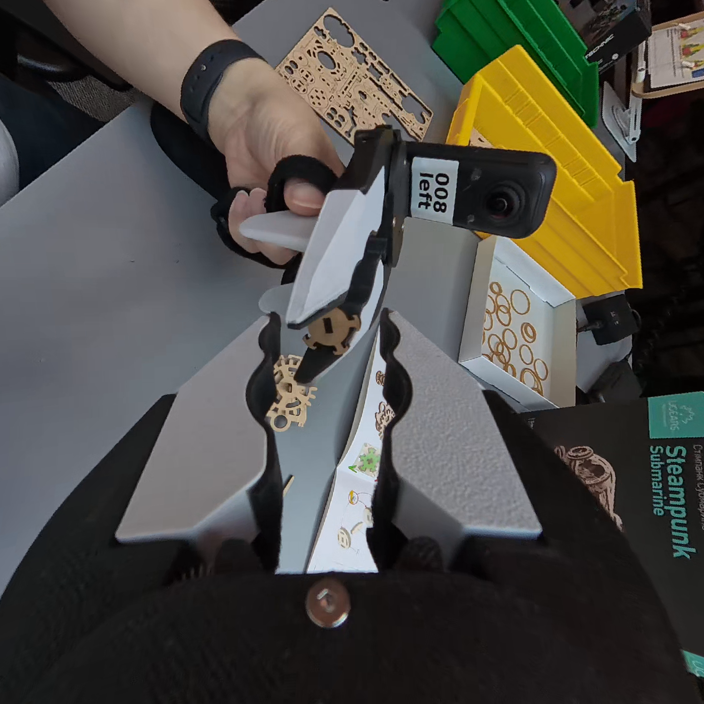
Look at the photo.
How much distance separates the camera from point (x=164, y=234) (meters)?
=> Roughly 0.272 meters.
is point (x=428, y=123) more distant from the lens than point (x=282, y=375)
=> Yes.
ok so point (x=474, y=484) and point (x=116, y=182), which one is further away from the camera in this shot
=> Point (x=116, y=182).
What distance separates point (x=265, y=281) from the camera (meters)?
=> Roughly 0.311 meters.
